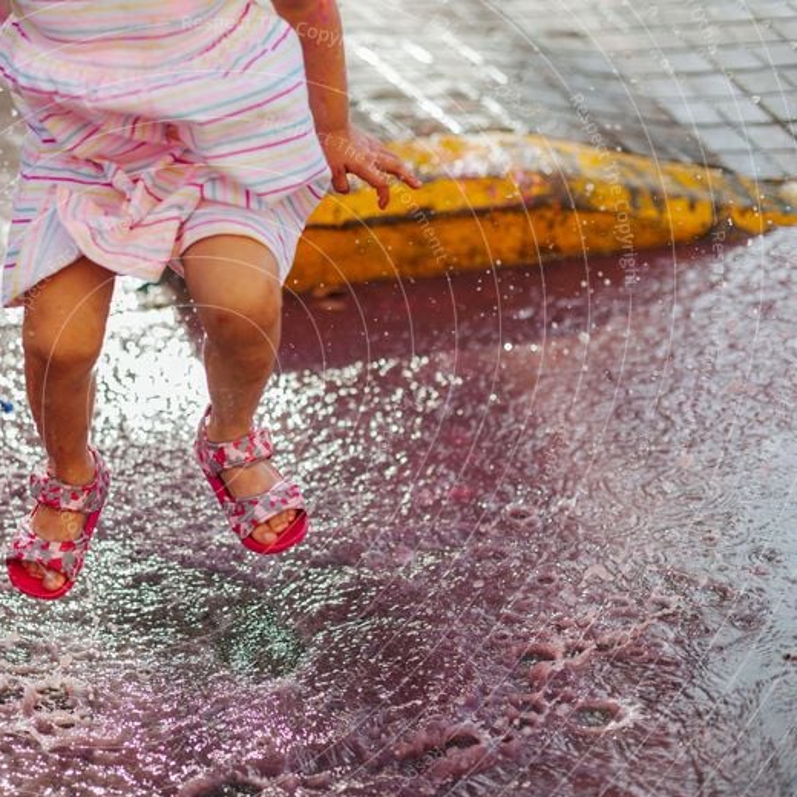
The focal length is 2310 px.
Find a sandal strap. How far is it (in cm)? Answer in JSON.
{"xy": [71, 492], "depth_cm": 187.4}
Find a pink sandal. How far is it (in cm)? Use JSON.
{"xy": [54, 549], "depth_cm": 186.9}
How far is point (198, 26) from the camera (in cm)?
177.5
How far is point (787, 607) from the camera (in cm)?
189.7
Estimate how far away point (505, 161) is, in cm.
241.1
